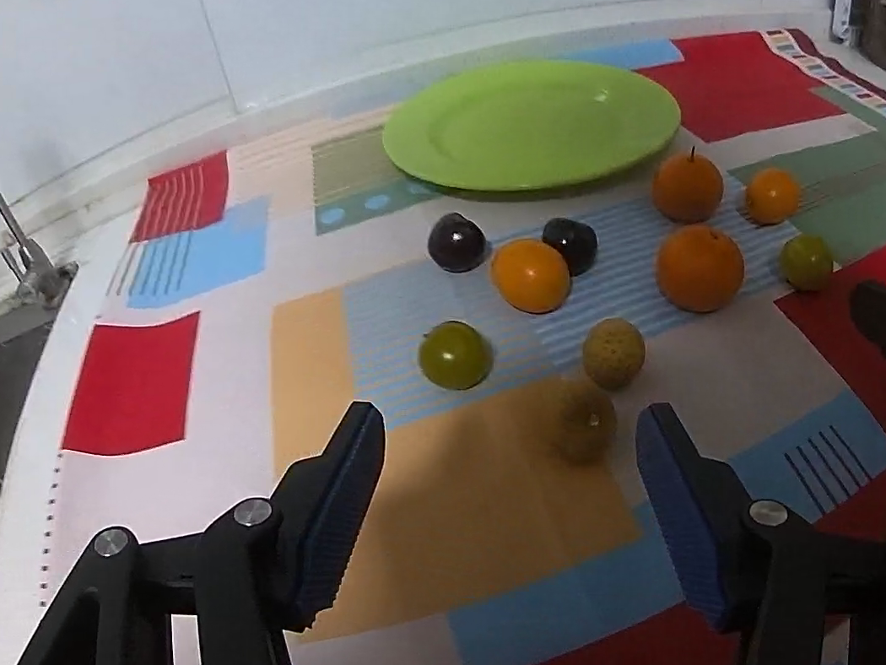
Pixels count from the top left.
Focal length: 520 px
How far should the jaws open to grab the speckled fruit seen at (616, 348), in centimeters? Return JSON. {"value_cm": 2.5}
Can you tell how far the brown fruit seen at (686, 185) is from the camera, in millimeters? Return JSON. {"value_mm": 263}
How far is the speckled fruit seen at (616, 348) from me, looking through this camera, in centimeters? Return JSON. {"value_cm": 19.4}
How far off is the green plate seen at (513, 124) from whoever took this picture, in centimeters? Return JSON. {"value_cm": 38.4}
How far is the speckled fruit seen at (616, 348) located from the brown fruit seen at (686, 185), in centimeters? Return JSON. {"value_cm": 11.7}
